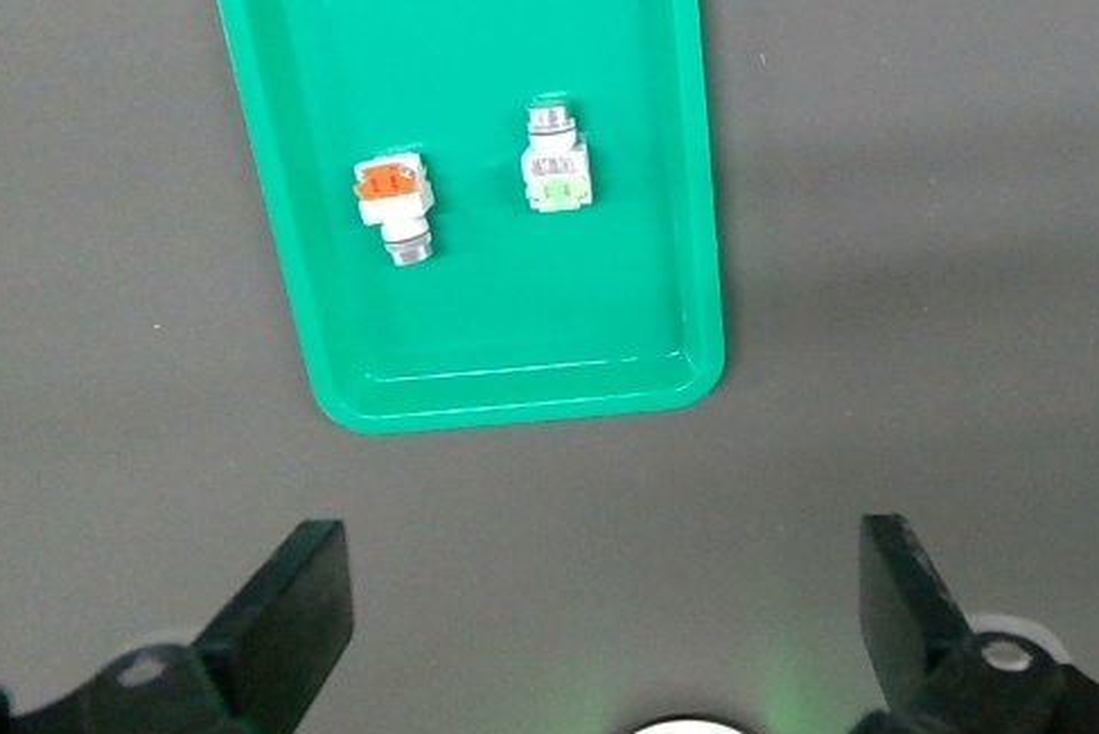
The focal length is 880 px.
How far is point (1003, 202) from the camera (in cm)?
55.2
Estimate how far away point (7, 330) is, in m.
0.568
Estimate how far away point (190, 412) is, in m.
0.590
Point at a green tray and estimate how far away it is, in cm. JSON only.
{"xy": [402, 7], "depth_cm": 50.8}
